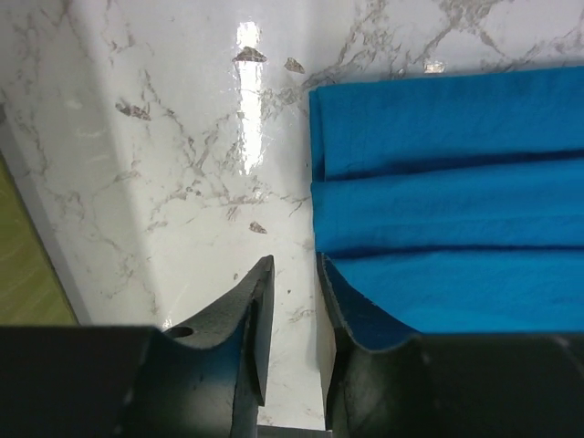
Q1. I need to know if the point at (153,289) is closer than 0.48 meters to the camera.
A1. Yes

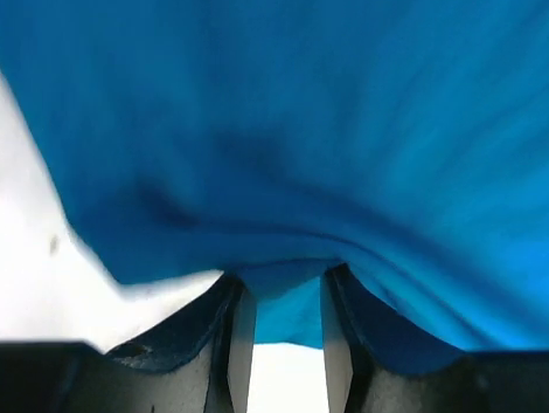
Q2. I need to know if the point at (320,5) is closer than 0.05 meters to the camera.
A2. No

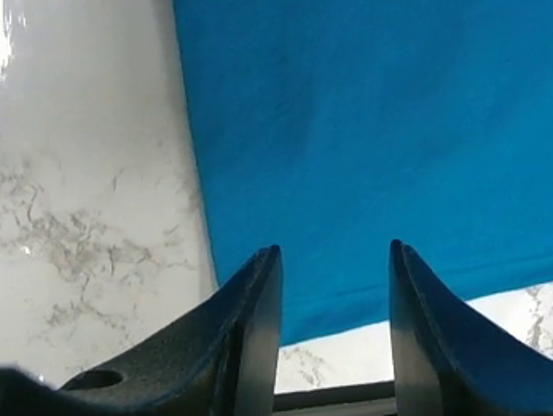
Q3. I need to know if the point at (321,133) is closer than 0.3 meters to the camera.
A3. Yes

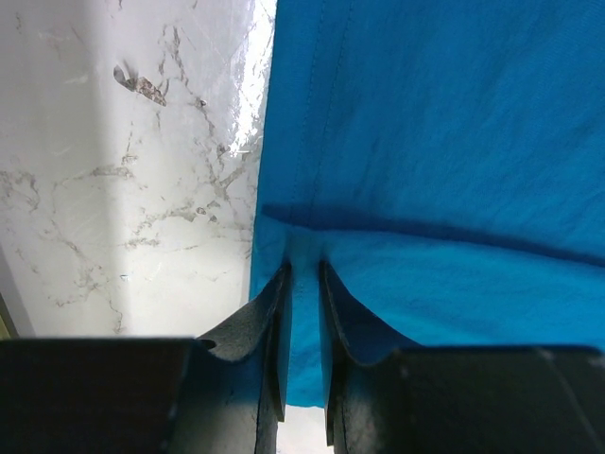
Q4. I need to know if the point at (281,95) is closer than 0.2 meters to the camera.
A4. Yes

